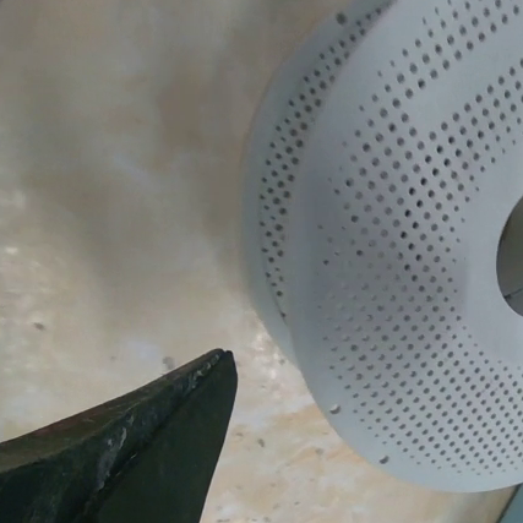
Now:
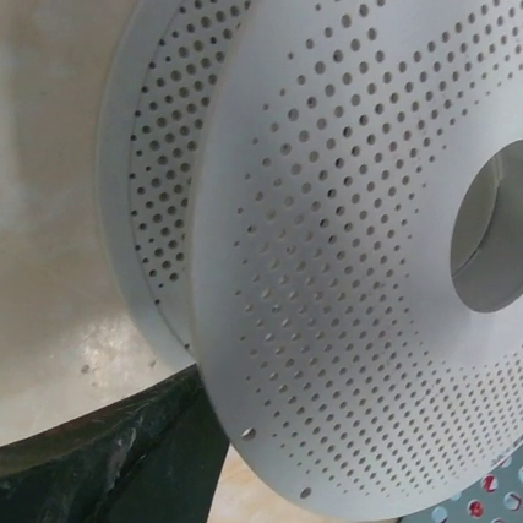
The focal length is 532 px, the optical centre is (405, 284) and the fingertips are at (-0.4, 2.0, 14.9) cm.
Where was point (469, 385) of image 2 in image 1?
out of view
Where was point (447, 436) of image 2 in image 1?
[512, 426]
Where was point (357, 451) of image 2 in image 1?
[425, 430]
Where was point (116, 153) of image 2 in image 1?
[251, 209]
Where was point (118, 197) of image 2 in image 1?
[253, 240]
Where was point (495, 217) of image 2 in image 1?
out of view
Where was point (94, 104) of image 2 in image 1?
[236, 177]
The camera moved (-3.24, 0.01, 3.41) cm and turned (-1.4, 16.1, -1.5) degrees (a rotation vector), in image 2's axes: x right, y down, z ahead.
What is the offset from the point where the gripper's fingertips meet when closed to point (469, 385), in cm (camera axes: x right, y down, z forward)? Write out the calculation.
Same point in image 1: out of view, so can't triangulate
Depth by eye: about 17.2 cm
Right of the camera = (x - centre x) * depth / focal length = (469 - 405) * 17.2 / 532 = 2.1 cm
Down from the camera = (y - centre y) * depth / focal length = (385 - 284) * 17.2 / 532 = 3.3 cm
Offset = (right, down, depth) - fingertips = (2.1, 3.3, 17.2) - (-0.4, 2.0, 14.9) = (2.5, 1.3, 2.3) cm
Would closing now pinch that exact spot? no
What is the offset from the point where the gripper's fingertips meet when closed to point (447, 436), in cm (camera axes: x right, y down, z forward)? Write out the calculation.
Same point in image 1: (512, 426)
Lens distortion: small
Corrected for the turn = (512, 426) rotated by (1.4, -16.1, 1.5) degrees = (357, 411)
Parallax in x = 357 - 447 = -90 px
Pixels from centre = 357 - 405 = -48 px
Depth = (focal length * move right - pixels from centre * move ahead) / parallax = (532 * (-3.24) - (-48) * 3.41) / (-90) = (-1723.68 - (-163.68)) / (-90) = -1560 / (-90) = 17.3 cm
Right of the camera = (x - centre x) * depth / focal length = (447 - 405) * 17.3 / 532 = 1.4 cm
Down from the camera = (y - centre y) * depth / focal length = (436 - 284) * 17.3 / 532 = 4.9 cm
Offset = (right, down, depth) - fingertips = (1.4, 4.9, 17.3) - (-0.4, 2.0, 14.9) = (1.8, 2.9, 2.4) cm
Would closing now pinch that exact spot? no
